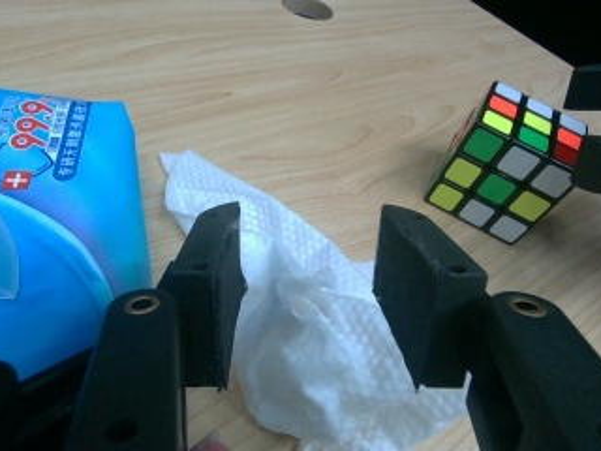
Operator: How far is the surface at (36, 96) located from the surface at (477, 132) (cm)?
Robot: Approx. 19.1 cm
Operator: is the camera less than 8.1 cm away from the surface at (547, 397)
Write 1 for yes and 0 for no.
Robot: 1
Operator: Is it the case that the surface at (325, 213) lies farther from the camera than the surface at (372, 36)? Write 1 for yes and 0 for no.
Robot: 0
